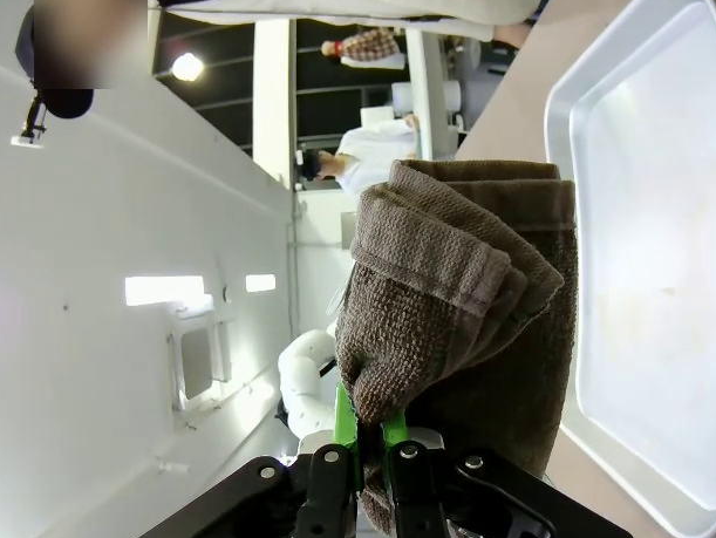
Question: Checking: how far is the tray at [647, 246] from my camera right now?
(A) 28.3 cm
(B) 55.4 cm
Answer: A

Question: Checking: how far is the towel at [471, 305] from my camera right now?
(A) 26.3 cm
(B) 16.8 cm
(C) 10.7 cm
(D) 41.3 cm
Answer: C

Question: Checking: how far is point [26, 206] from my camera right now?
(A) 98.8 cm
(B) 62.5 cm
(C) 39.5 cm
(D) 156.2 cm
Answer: D

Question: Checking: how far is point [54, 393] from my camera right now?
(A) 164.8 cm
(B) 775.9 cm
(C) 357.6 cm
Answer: A

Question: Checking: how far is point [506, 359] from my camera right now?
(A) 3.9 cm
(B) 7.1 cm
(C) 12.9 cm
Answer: C

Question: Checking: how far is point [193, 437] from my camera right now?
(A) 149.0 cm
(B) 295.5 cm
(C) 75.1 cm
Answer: B

